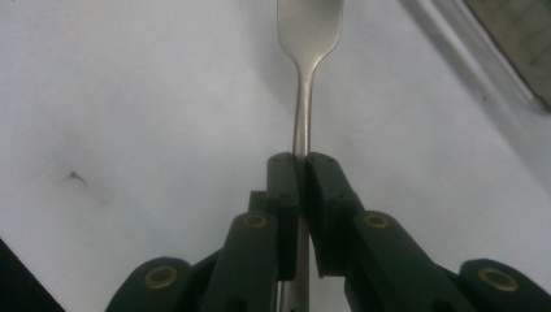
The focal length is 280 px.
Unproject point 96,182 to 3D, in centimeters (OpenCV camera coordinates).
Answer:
(-8.6, 1.3, 13.5)

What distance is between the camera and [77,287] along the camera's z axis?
0.448 feet

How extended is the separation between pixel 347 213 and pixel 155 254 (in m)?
0.105

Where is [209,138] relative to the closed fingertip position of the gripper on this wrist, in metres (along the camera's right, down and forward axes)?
(-0.040, -0.015, 0.023)

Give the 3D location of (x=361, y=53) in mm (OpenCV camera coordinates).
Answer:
(42, -49, 136)

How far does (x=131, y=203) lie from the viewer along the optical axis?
0.445ft

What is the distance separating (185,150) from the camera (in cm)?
13.5

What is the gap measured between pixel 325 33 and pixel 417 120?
0.076m

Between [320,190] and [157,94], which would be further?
[157,94]

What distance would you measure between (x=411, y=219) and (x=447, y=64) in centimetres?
7.8

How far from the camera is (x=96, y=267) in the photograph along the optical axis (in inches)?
5.36

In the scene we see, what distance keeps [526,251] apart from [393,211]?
0.235 ft

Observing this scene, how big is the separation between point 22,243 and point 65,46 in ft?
0.317

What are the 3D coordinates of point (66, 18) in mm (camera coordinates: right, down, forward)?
(-98, -65, 132)

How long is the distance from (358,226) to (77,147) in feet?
0.439

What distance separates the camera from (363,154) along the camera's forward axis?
0.450ft

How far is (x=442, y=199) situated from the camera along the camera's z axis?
0.139 meters

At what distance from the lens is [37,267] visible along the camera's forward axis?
0.136 m

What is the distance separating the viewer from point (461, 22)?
0.136 meters

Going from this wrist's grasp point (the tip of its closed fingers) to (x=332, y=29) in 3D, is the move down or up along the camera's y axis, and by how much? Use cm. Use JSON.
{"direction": "up", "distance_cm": 4.6}

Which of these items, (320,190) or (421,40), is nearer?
(320,190)

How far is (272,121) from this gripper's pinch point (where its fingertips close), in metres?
0.035

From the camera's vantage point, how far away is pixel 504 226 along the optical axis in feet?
0.460

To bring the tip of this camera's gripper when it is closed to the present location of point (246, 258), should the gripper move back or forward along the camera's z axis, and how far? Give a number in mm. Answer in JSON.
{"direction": "back", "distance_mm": 57}
